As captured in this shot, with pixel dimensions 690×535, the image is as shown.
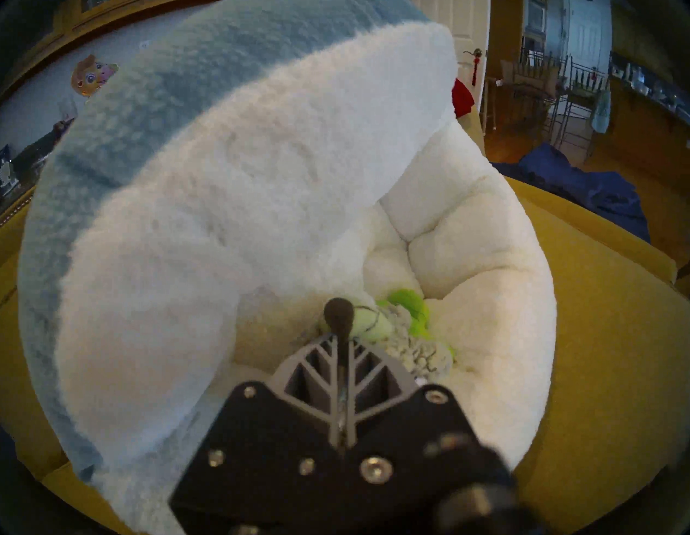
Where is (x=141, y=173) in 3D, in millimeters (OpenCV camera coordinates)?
(-54, -25, 63)

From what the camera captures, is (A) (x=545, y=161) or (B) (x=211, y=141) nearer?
(B) (x=211, y=141)

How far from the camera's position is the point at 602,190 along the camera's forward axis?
172.4 centimetres

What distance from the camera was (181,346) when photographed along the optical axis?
0.299ft

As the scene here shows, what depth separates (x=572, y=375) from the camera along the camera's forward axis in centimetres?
29.2

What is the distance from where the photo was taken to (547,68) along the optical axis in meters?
2.08

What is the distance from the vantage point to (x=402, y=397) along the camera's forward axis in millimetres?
78

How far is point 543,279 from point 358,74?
0.905ft

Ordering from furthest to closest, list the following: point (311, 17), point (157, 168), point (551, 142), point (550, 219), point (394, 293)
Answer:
point (551, 142) > point (550, 219) > point (394, 293) > point (311, 17) > point (157, 168)

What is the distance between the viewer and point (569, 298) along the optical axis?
37.5 centimetres

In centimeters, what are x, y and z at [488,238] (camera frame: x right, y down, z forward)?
(16.7, -3.3, 29.8)

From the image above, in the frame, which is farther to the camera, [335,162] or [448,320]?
[448,320]

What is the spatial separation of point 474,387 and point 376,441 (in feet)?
0.53

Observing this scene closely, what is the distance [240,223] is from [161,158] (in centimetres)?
3.0

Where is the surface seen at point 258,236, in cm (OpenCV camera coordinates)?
(-3.2, -1.2, 9.7)

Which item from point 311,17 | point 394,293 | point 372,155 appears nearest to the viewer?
point 311,17

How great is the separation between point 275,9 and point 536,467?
43.0 centimetres

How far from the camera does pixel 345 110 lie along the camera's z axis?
0.10 m

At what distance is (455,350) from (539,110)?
4.06 meters

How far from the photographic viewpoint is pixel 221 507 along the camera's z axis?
1.71 inches

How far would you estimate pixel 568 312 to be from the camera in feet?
1.18

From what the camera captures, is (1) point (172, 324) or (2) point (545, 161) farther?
(2) point (545, 161)

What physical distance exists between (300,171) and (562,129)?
13.399ft
